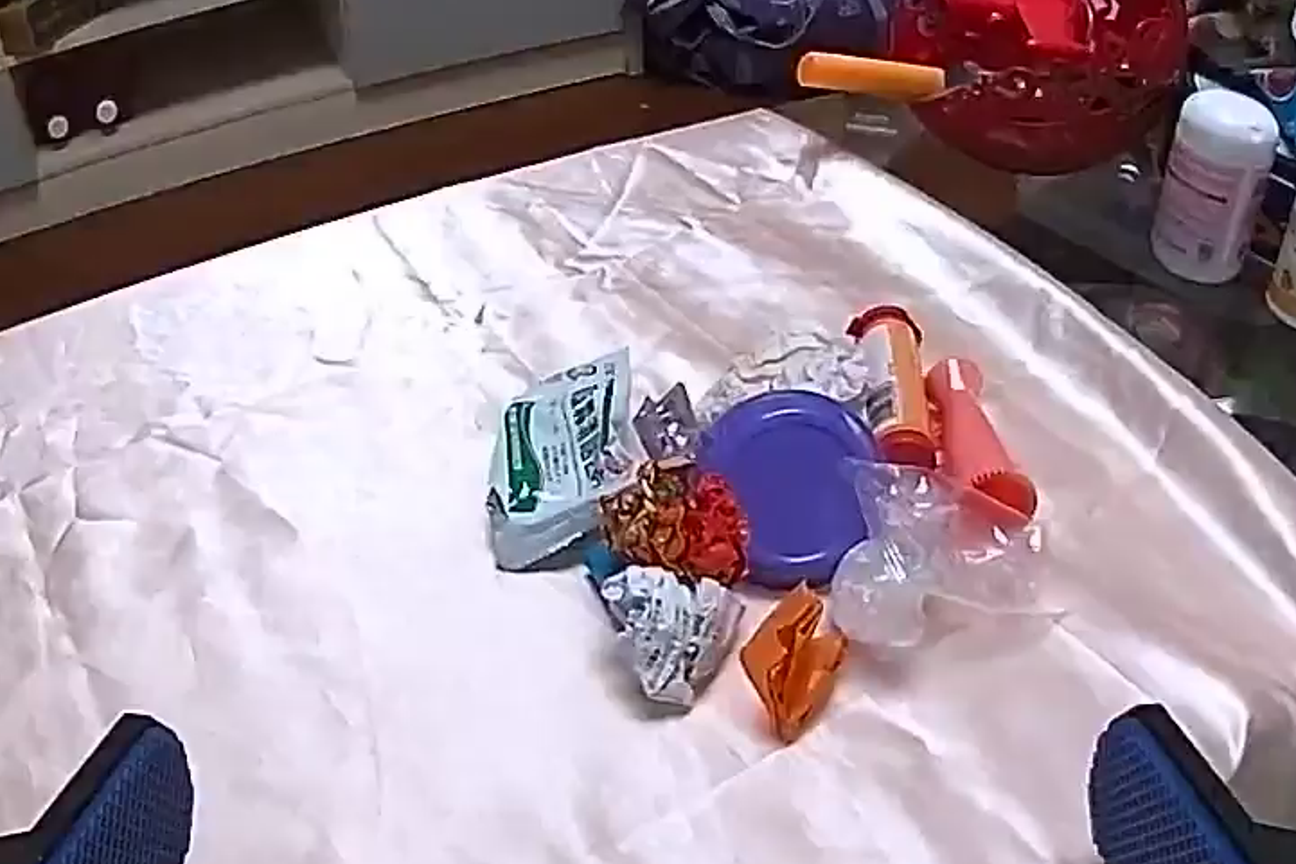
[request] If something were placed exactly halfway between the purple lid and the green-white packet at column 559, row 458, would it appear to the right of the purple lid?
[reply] No.
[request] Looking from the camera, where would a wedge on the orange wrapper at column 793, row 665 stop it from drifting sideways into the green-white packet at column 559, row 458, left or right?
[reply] Left.
